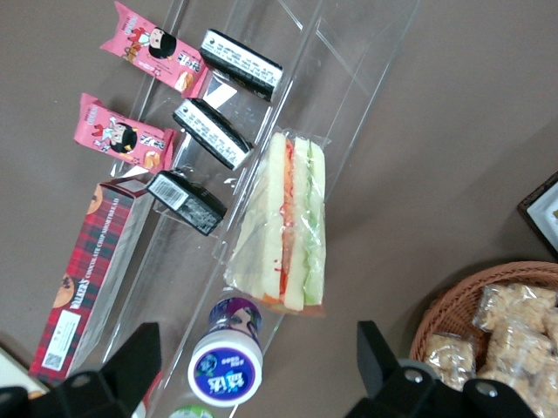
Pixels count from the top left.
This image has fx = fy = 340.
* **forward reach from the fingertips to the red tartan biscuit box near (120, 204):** 19.4 centimetres
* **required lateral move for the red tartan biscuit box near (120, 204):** Left
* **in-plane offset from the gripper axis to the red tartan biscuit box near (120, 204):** 15.8 centimetres to the left; 3.4 centimetres up
